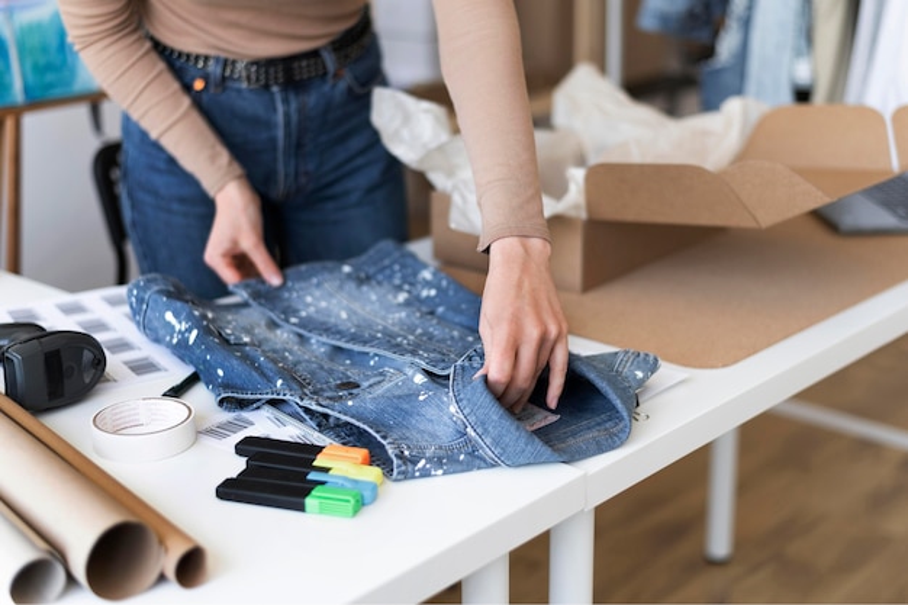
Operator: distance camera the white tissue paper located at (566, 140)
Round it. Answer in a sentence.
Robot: The distance between the lens and the white tissue paper located at (566, 140) is 241 cm.
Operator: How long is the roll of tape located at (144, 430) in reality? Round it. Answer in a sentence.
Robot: Measured along its longest side, the roll of tape located at (144, 430) is about 10 cm.
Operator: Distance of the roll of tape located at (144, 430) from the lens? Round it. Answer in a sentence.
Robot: The roll of tape located at (144, 430) has a depth from the camera of 171 cm.
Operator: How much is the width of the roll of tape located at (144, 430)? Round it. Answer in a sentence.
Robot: The span of the roll of tape located at (144, 430) from edge to edge is 6 cm.
